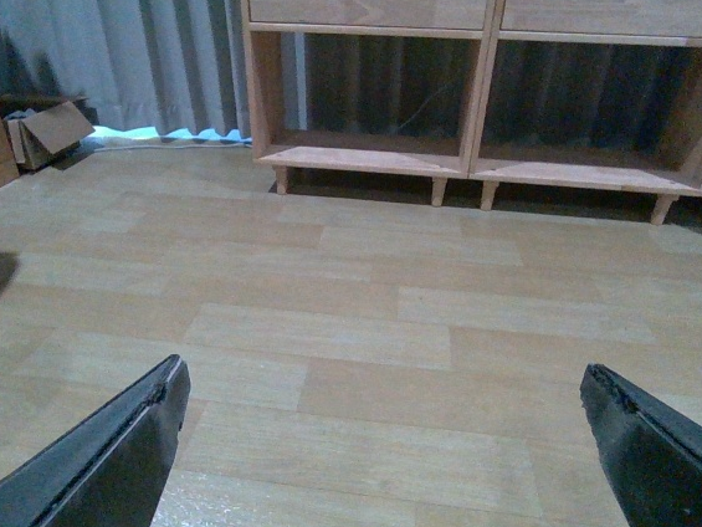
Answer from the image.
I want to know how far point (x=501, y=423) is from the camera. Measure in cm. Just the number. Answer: 75.3
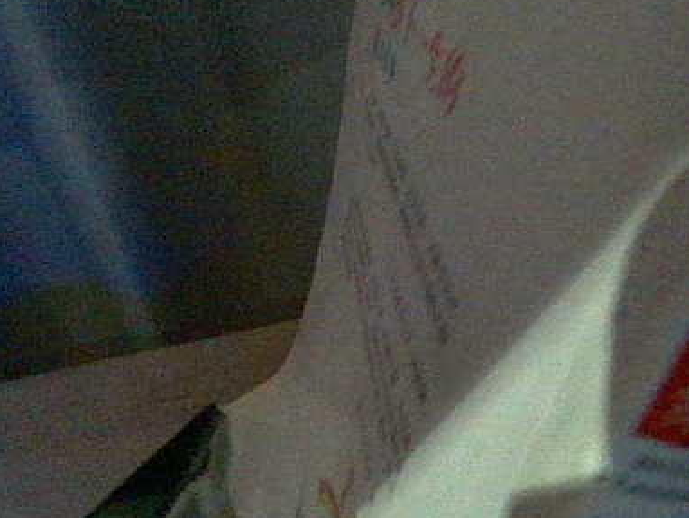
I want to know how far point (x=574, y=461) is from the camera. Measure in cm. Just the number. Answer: 6.2
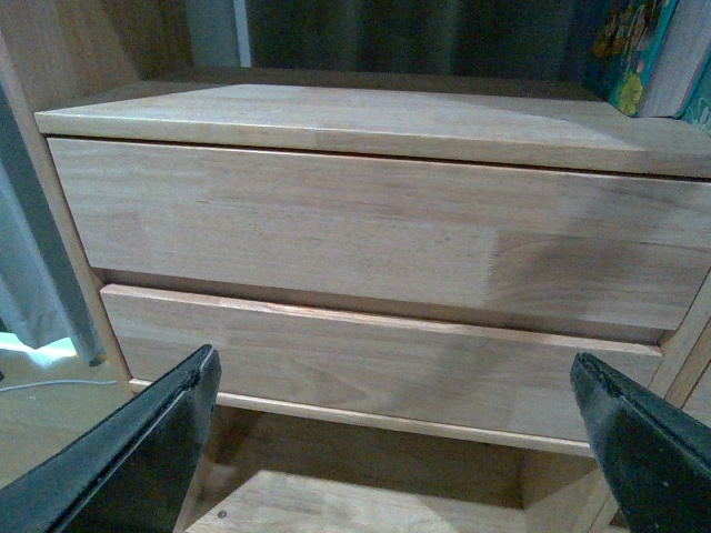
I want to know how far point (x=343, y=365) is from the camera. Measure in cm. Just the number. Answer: 45.8
